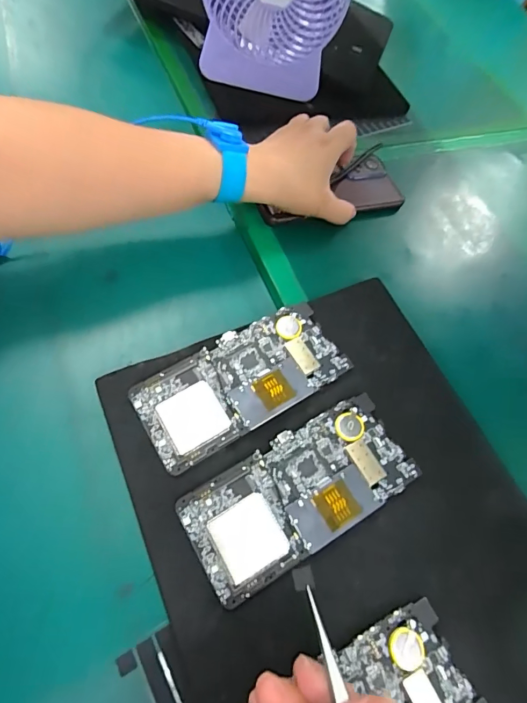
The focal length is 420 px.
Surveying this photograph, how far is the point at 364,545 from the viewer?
0.903ft

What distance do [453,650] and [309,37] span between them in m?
0.53

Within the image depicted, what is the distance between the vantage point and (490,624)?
0.858 ft

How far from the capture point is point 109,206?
303 mm

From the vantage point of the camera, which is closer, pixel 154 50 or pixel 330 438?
pixel 330 438

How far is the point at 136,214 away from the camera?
12.51 inches

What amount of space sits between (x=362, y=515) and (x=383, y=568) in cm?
3.3

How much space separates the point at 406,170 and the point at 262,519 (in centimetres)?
41.9

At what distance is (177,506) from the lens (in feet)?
0.91

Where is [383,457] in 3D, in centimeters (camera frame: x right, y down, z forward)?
(8.5, 7.5, 29.7)

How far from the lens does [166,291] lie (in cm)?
38.4

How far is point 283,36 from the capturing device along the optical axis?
43.5cm

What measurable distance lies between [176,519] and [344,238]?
316mm

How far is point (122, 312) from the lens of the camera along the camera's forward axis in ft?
1.23

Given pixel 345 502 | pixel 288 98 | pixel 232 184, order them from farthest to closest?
pixel 288 98, pixel 232 184, pixel 345 502

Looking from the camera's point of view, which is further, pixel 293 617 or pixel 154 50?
pixel 154 50

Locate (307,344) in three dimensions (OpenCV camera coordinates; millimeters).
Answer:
(35, -5, 331)

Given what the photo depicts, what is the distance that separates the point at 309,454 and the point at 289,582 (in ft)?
0.26

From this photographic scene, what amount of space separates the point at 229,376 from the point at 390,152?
1.124 ft

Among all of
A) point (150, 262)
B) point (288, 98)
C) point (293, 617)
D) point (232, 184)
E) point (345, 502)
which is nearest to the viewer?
point (293, 617)

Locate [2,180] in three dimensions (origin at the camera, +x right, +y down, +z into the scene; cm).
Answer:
(-16.6, -10.9, 26.6)

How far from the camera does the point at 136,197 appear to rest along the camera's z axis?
1.003ft

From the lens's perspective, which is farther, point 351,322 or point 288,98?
point 288,98
